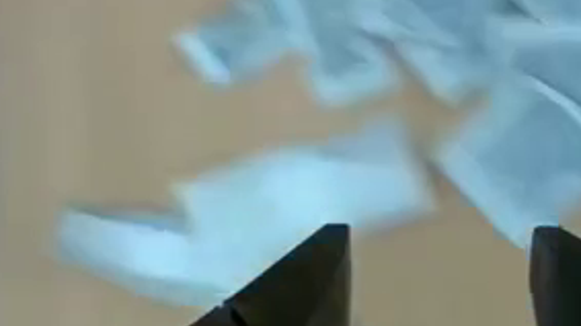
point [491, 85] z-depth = 0.23 metres
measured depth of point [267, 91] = 0.25 metres
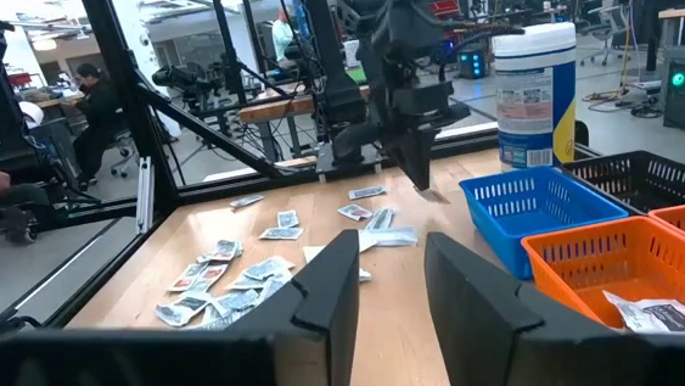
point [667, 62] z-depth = 2.69 metres
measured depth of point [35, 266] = 2.01 metres
